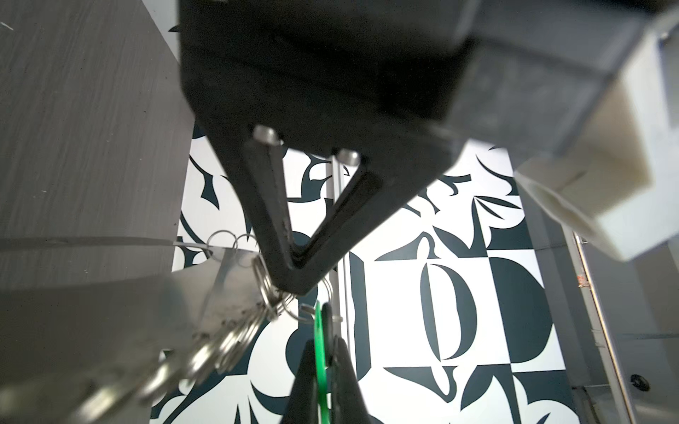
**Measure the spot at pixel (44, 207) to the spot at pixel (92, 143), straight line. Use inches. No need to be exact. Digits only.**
4

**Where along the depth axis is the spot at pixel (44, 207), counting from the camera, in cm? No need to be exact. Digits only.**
28

